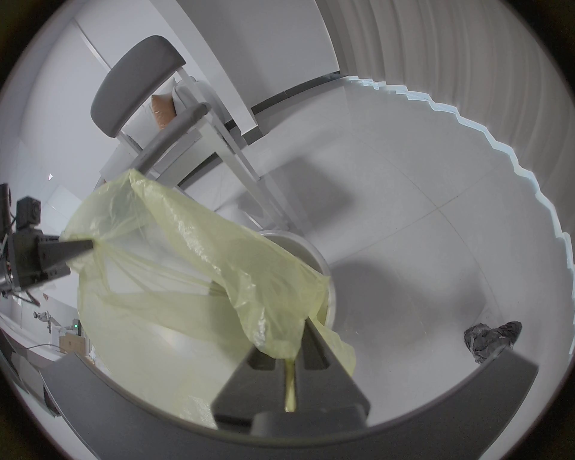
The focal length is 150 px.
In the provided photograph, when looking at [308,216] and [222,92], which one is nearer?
[308,216]

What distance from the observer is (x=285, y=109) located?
3.935 ft

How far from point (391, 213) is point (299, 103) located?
1.359 metres

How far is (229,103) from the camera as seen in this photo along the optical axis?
80.6cm

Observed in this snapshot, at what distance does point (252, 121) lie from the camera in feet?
3.089

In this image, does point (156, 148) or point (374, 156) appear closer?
point (156, 148)

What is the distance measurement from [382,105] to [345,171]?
2.312 feet

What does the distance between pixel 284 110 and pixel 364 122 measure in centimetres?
84.5

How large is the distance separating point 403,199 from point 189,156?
603mm

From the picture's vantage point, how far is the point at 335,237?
470 mm

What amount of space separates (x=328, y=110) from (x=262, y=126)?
565mm

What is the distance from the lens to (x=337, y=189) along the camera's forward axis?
0.553 m

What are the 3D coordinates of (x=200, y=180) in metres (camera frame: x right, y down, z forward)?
(-0.698, -0.403, 1.112)

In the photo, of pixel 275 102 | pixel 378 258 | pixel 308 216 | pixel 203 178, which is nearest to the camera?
pixel 378 258

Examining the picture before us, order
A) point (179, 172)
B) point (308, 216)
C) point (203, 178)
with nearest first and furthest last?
point (179, 172), point (308, 216), point (203, 178)

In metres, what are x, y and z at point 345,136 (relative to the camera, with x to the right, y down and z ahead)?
(0.298, -0.484, 0.695)

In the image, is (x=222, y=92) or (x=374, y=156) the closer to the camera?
(x=374, y=156)

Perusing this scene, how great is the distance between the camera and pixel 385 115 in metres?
0.674

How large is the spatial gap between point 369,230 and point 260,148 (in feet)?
2.827

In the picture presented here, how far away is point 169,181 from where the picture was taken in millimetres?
275

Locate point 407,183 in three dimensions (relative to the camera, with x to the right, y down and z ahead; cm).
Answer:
(42.3, -16.7, 44.9)

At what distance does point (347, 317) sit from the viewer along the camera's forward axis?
350 millimetres

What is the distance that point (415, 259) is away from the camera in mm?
342
